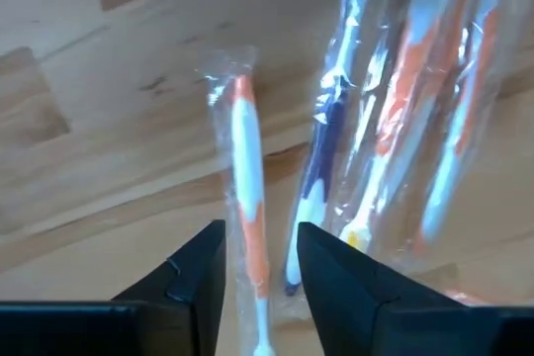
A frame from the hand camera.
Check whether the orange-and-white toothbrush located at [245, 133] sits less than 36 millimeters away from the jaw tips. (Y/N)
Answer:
N.
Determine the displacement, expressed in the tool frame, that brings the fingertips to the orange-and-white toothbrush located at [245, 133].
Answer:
Left 3 millimeters; up 24 millimeters; forward 58 millimeters.
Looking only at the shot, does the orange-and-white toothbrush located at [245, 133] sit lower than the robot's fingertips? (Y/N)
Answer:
N.
